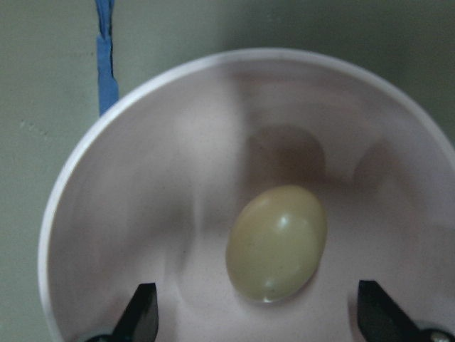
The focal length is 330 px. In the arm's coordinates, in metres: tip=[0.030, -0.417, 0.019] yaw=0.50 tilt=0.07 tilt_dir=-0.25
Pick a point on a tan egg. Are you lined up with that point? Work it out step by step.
Tan egg: pixel (279, 233)
Where the gripper would land: (255, 290)
Gap right in the picture ~ 0.010 m
Gap up in the picture ~ 0.032 m
Picture right, in the arm's axes = (cos(yaw), sin(yaw)) = (cos(0.50), sin(0.50)) = (0.878, 0.479)
Picture up, in the arm's axes = (-sin(yaw), cos(yaw)) = (-0.479, 0.878)
Move = gap right * picture right + gap up * picture up = 0.010 * (0.878, 0.479) + 0.032 * (-0.479, 0.878) = (-0.007, 0.033) m
New position = tip + move = (0.030, -0.417) + (-0.007, 0.033) = (0.023, -0.384) m
Distance to move = sqrt((-0.007)**2 + 0.033**2) = 0.034 m
Lined up (within 0.02 m)? 0.034 >= 0.02, so no
